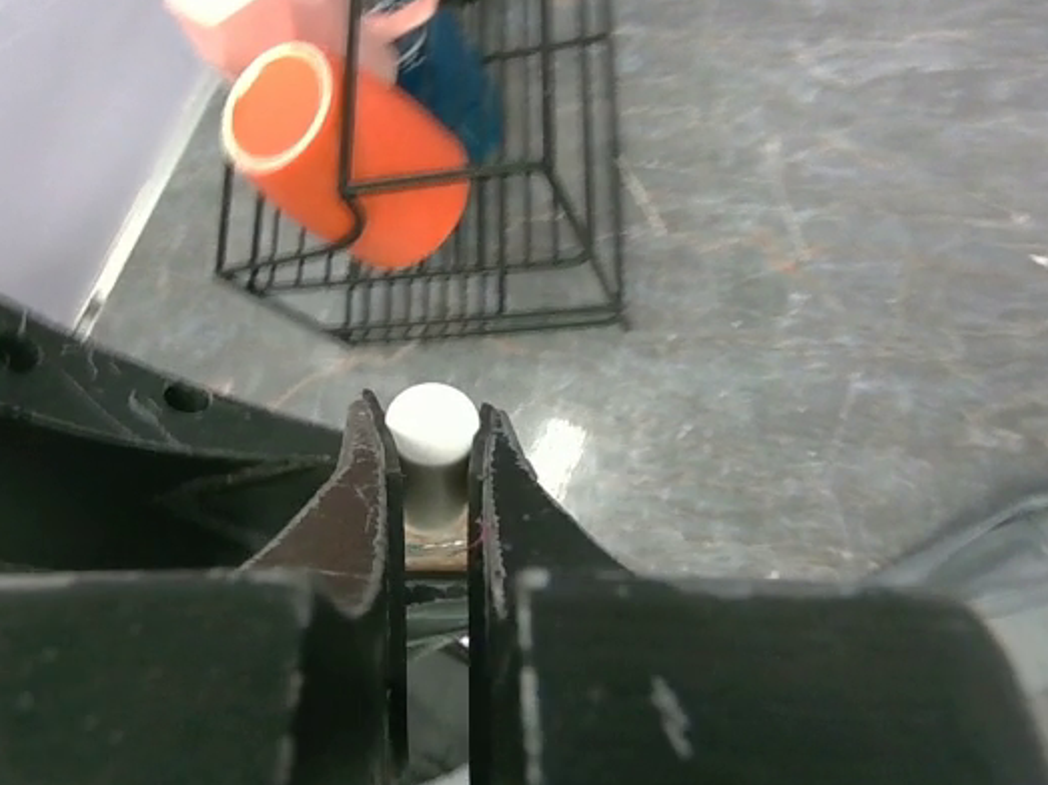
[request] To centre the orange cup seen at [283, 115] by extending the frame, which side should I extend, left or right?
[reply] left
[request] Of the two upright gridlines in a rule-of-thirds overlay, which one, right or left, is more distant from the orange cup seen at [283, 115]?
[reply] right
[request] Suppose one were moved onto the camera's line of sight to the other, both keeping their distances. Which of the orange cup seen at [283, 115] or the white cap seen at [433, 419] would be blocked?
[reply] the orange cup
